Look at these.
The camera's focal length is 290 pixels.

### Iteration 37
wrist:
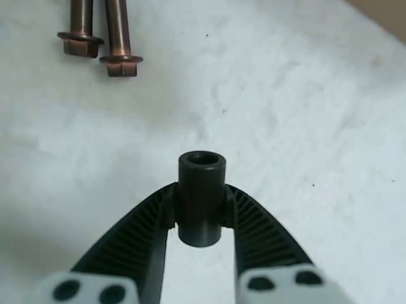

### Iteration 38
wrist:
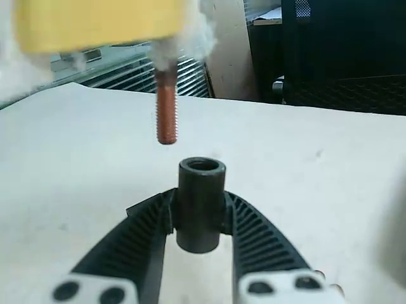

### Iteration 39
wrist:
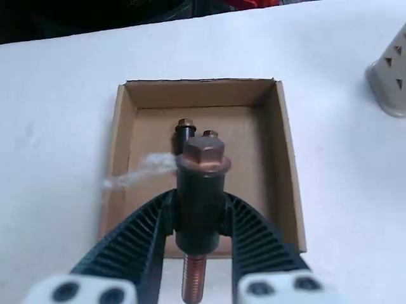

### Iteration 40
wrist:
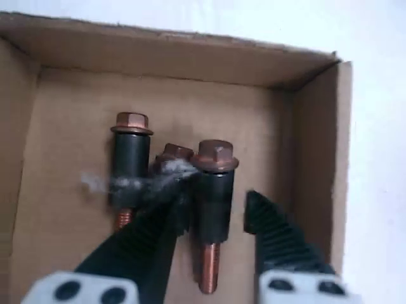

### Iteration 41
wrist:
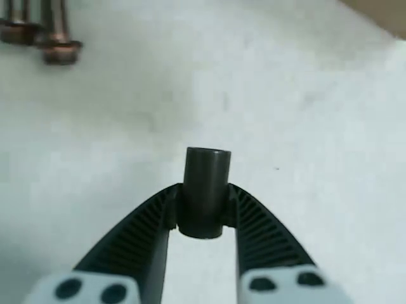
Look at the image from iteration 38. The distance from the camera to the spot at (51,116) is 0.52 metres.
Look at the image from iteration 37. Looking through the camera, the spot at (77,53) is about 0.13 metres away.
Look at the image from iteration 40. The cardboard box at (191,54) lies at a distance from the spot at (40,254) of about 0.13 metres.
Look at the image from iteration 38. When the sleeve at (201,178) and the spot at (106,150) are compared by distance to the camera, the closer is the sleeve at (201,178).
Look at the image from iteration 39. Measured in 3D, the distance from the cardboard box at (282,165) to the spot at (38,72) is 0.31 metres.
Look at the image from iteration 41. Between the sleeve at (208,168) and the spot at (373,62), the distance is 0.11 metres.
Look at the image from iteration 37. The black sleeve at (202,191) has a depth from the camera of 0.11 metres.
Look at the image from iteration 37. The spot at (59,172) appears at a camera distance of 0.17 metres.
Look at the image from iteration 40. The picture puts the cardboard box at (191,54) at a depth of 0.13 metres.
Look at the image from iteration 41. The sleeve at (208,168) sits 0.12 metres from the camera.
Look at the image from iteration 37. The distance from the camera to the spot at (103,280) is 0.07 metres.
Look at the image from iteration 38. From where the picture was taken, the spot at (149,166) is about 0.33 metres away.
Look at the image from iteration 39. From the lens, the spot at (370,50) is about 0.34 metres away.
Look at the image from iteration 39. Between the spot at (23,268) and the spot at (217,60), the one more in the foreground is the spot at (23,268).
